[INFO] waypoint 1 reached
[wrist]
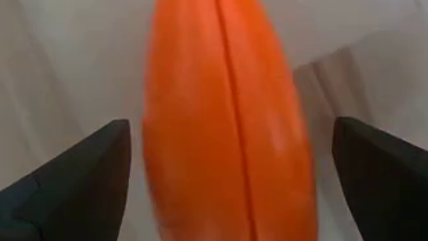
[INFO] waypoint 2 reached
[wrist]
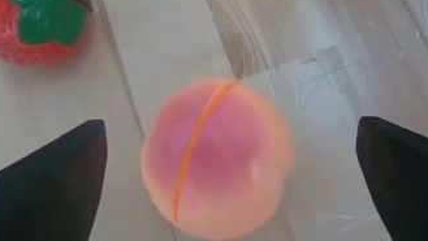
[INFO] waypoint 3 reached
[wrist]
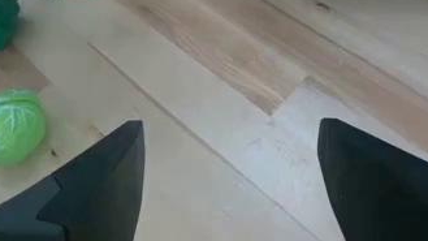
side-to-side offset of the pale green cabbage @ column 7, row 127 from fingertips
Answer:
left 130 millimeters
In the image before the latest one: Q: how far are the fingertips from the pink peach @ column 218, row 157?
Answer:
around 20 millimeters
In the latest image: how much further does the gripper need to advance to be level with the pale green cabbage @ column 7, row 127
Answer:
around 142 millimeters
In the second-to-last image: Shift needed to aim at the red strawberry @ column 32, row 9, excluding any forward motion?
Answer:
left 69 millimeters, then up 19 millimeters
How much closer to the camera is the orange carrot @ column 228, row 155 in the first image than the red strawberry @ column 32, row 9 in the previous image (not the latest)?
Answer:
71 millimeters
